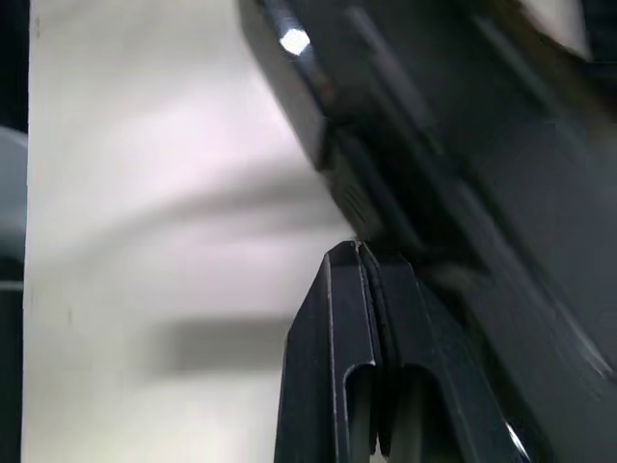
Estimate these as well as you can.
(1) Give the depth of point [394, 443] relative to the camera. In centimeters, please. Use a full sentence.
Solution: Relative to the camera, point [394, 443] sits at a depth of 6.3 centimeters.
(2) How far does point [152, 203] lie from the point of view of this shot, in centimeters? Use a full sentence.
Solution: Point [152, 203] lies at roughly 11.1 centimeters from the camera.
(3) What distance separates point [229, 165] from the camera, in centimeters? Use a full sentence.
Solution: From the lens, point [229, 165] is about 11.6 centimeters away.
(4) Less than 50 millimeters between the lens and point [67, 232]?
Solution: Nope
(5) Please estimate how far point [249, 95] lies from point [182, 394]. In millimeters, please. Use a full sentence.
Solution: From point [249, 95] to point [182, 394] it is 91 millimeters.
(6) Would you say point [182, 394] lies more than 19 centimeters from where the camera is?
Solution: Nope
